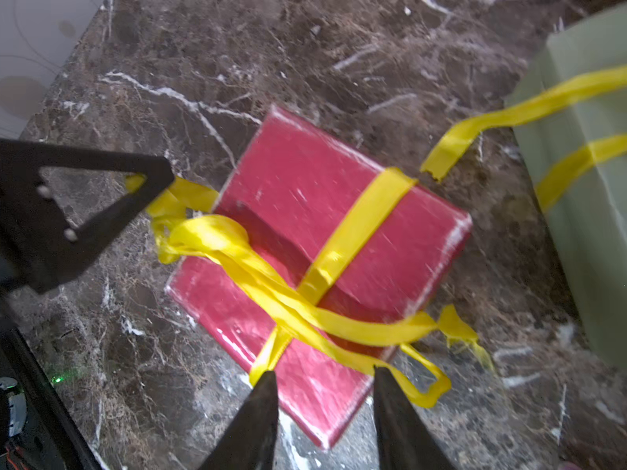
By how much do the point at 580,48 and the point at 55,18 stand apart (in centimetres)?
58.0

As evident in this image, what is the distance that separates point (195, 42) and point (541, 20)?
12.65 inches

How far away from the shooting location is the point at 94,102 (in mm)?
326

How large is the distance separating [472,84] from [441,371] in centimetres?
20.4

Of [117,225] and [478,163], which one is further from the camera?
[478,163]

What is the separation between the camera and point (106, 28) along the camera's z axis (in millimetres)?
337

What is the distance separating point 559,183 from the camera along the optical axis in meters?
0.144

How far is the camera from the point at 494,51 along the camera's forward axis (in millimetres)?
200

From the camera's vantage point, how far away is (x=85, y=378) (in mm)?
280

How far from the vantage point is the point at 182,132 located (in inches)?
11.06

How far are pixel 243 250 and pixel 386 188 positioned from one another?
8.1 cm

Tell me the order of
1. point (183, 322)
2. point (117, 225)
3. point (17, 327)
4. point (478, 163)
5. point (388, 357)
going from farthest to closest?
1. point (17, 327)
2. point (183, 322)
3. point (478, 163)
4. point (117, 225)
5. point (388, 357)

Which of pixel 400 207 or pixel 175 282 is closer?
pixel 400 207

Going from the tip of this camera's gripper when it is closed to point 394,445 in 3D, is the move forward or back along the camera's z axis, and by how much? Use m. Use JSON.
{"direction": "back", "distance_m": 0.027}

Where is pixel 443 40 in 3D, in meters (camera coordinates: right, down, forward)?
(0.108, -0.151, 0.213)

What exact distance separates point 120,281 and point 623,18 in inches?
16.27

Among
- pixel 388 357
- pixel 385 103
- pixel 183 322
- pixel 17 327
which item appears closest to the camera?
pixel 388 357

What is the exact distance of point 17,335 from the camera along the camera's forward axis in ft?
1.035

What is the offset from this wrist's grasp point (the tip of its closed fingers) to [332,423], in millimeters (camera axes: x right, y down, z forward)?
(5, 36, 34)

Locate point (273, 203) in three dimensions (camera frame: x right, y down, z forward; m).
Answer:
(-0.023, -0.017, 0.154)

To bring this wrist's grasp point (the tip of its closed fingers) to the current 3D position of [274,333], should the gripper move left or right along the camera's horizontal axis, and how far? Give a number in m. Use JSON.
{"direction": "left", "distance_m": 0.025}

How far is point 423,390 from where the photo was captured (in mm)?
187

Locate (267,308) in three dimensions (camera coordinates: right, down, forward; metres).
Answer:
(-0.023, 0.034, 0.132)

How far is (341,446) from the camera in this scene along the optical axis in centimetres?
19.9

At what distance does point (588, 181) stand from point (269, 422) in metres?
0.177

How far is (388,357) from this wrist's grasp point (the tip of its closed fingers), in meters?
0.047

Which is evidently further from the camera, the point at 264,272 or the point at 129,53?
the point at 129,53
